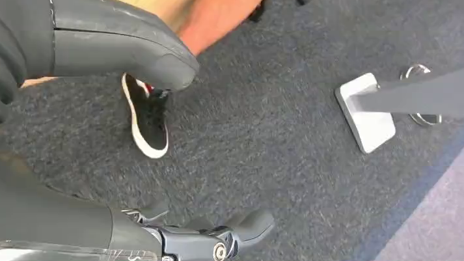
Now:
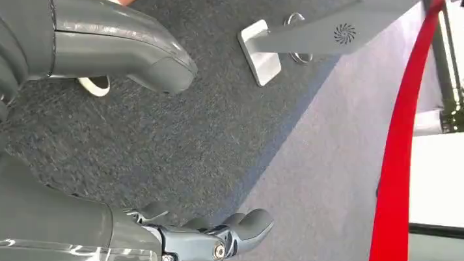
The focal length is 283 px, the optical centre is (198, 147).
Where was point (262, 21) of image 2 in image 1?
[369, 74]
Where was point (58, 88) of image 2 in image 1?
[113, 146]
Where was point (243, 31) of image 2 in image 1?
[342, 87]
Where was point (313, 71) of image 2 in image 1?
[445, 135]
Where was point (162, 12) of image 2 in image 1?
[242, 66]
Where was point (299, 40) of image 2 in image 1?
[423, 97]
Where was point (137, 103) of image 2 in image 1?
[201, 167]
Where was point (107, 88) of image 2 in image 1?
[164, 149]
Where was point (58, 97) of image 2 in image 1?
[111, 156]
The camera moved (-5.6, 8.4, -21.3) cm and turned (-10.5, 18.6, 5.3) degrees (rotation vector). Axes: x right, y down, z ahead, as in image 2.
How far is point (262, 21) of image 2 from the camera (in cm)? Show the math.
Same point in image 1: (369, 74)
Lens distortion: small
With the camera's turn undone = (369, 74) rotated by (10.5, -18.6, -5.3) degrees = (259, 17)
Shift in y = 17 - 21 = -4 px, too small to triangulate
Depth: about 174.1 cm
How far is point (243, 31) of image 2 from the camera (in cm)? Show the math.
Same point in image 1: (342, 87)
Lens distortion: small
With the camera's turn undone = (342, 87) rotated by (10.5, -18.6, -5.3) degrees = (236, 30)
Shift in x = 236 - 243 = -7 px, too small to triangulate
Depth: about 159.4 cm
